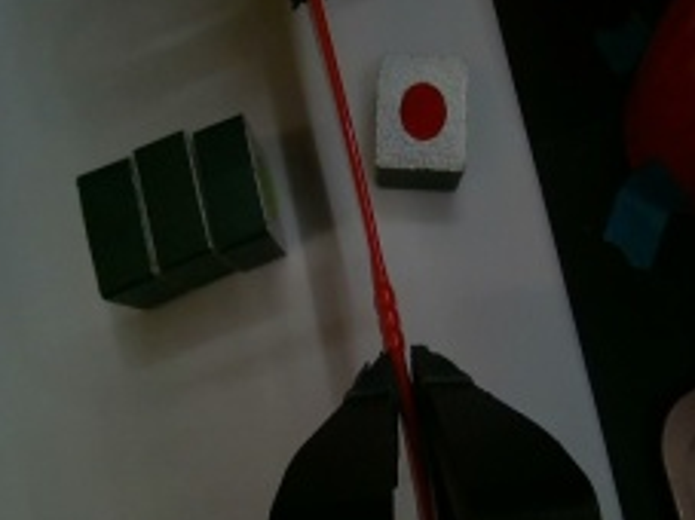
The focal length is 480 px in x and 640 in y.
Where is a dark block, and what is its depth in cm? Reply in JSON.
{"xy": [231, 172], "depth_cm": 15.9}
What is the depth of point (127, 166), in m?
0.158
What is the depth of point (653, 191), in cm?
19.0
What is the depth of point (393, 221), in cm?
19.3
